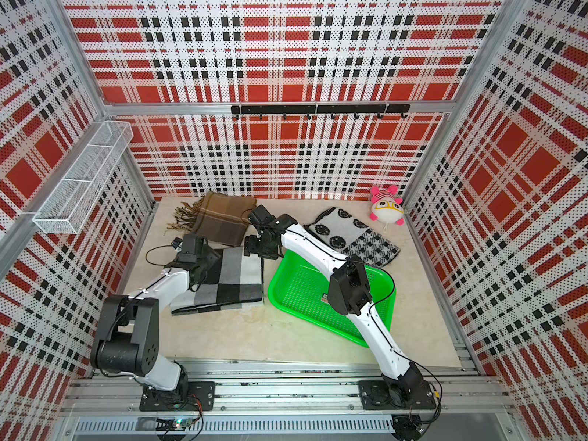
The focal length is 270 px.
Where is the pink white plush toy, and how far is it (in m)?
(387, 207), 1.109 m
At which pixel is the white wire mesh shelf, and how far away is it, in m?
(72, 201), 0.720 m
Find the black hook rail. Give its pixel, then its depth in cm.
(284, 110), 89.9 cm
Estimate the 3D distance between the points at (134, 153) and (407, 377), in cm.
117.0
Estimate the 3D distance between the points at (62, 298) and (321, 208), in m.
0.988
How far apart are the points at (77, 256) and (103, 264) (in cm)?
13.3
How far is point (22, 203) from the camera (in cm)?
62.7
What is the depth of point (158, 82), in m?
0.863
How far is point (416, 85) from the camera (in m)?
0.877
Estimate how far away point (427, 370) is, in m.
0.663
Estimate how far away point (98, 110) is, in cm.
89.3
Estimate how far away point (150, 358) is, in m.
0.467
